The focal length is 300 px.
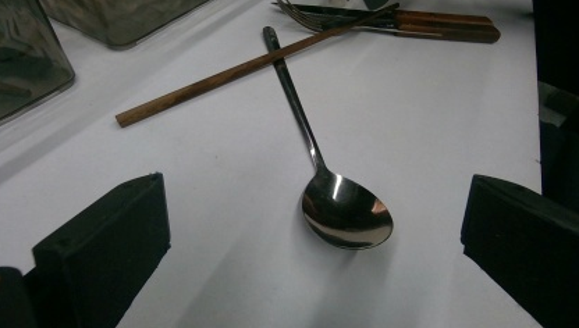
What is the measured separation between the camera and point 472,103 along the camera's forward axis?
0.690ft

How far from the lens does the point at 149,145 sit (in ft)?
0.500

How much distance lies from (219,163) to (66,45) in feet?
0.455

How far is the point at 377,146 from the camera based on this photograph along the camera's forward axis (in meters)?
0.173

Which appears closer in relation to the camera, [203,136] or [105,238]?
[105,238]

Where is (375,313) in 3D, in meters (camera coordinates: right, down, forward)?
(0.034, 0.059, 0.118)

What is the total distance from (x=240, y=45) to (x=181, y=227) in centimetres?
14.2

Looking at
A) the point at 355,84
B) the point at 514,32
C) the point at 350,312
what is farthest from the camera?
the point at 514,32

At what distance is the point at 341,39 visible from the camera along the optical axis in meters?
0.238

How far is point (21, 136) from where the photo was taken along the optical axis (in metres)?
0.146

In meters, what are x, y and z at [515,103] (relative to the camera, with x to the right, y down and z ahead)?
(0.164, -0.044, 0.217)

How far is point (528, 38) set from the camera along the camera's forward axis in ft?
0.940

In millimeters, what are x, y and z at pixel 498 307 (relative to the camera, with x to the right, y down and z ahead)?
(87, 60, 126)

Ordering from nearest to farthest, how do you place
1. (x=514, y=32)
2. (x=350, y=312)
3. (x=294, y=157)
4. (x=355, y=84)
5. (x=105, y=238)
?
(x=105, y=238) < (x=350, y=312) < (x=294, y=157) < (x=355, y=84) < (x=514, y=32)

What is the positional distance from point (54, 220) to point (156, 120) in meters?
0.067

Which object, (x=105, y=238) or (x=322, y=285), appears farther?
(x=322, y=285)

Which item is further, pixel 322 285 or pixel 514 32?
pixel 514 32

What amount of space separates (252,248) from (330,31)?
0.582ft

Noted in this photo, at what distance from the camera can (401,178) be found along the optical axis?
0.161 meters

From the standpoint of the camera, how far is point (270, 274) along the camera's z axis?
0.399 feet

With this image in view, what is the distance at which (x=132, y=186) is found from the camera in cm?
7.5

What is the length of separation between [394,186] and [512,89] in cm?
15.2

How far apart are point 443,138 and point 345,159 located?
0.068 metres
